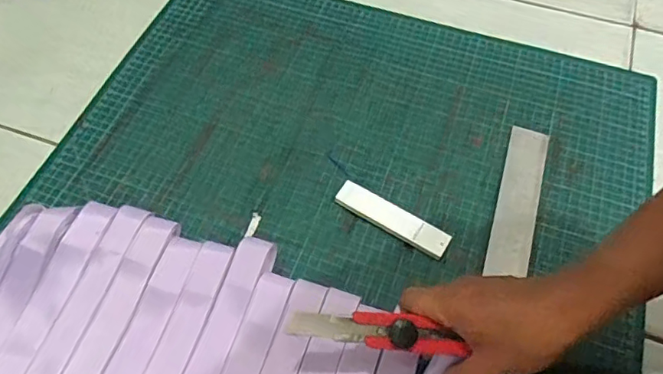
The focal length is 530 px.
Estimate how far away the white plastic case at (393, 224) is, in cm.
51.3
